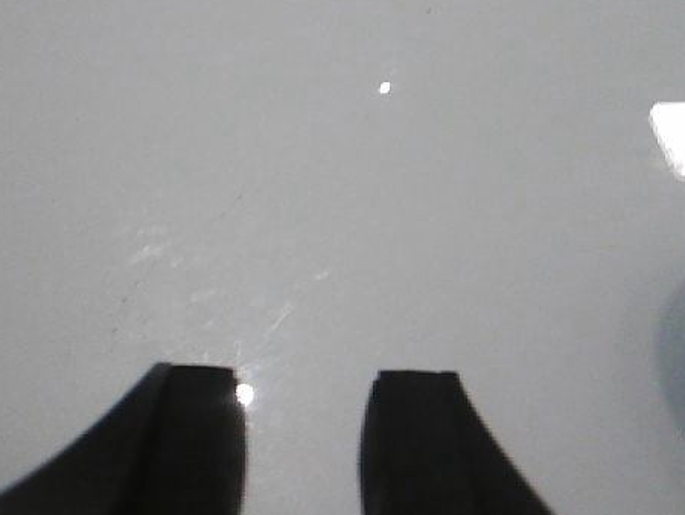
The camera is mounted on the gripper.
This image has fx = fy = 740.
Prompt: Compute the depth difference, the point at x=299, y=47 minus the point at x=172, y=337. Report lengths in centimetres. Leave out the unit.
Response: 17.3

Prompt: Is the point at x=256, y=302 at less than 20 cm from the camera?
Response: No

Prompt: Distance of the point at x=204, y=203 from the lens, in centimetres? Leave out the unit.
Response: 44.9

Prompt: Guess how far the point at x=637, y=119 is from the lens. Report lengths in centimetres. Leave out the unit.
Response: 51.5

Prompt: What's the depth of the point at x=498, y=8 in this frame, in centimetres? Leave out the unit.
Response: 60.0

Prompt: How far apart, point to point, are the point at x=204, y=203 and the point at x=637, y=119, in centimetres? Leave out the unit.
Response: 29.5

